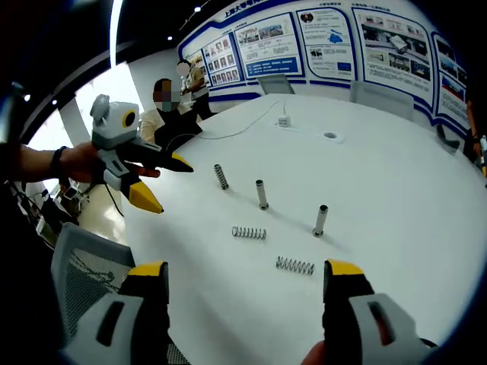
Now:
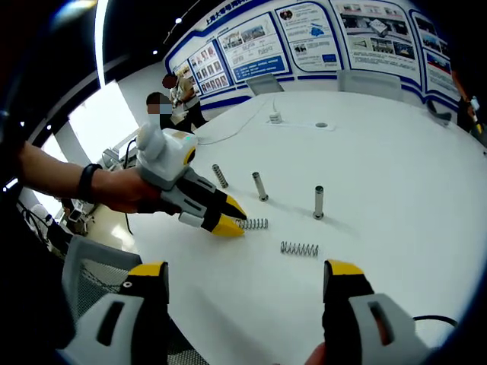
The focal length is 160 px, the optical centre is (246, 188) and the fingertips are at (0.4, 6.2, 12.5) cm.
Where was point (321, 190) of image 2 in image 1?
[325, 210]
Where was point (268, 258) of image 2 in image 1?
[263, 271]
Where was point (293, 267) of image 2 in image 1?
[286, 283]
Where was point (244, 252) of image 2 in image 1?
[239, 261]
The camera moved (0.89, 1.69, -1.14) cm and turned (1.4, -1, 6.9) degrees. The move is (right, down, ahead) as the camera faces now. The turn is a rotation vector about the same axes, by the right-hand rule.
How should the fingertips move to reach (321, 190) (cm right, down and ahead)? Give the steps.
Same point in image 1: (325, 210)
Lens distortion: too large to triangulate
Estimated depth: about 19.0 cm
Right of the camera: about 9.6 cm
Down from the camera: about 0.3 cm
From the fingertips = (right, down, depth) - fingertips = (9.6, 0.3, 19.0) - (0.4, 6.2, 12.5) = (9.2, -5.9, 6.5) cm
Between the fingers? no
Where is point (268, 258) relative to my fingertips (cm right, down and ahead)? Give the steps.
Same point in image 1: (263, 271)
Lens distortion: too large to triangulate
Estimated depth: about 20.1 cm
Right of the camera: about 3.0 cm
Down from the camera: about 9.6 cm
From the fingertips = (right, down, depth) - fingertips = (3.0, 9.6, 20.1) - (0.4, 6.2, 12.5) = (2.6, 3.4, 7.6) cm
Between the fingers? no
